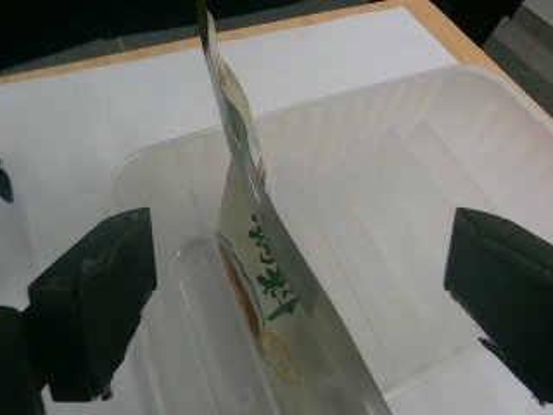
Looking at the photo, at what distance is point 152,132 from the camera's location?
1.001ft

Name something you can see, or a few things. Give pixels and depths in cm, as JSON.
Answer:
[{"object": "packet", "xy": [253, 260], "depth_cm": 17.2}]

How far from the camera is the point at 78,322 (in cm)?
6.2

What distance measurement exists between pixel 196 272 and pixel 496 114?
21.6 centimetres

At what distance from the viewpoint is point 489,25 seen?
114.3 centimetres

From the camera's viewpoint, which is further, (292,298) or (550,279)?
(292,298)

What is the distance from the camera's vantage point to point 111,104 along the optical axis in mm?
317

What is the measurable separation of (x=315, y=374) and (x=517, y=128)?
0.192m

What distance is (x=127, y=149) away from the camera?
29.4 centimetres

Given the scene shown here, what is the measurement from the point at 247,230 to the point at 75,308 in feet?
0.375

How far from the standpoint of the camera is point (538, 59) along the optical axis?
1474 millimetres

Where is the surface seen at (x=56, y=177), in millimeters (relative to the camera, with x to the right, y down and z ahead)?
(-165, -23, 277)

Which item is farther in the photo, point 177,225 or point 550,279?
point 177,225

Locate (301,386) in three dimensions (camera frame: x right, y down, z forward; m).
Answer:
(0.010, 0.073, 0.154)

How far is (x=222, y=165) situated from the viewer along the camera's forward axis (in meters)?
0.212

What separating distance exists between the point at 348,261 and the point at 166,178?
0.133 meters

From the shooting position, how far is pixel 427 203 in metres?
0.272

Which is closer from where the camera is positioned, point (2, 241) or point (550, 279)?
point (550, 279)
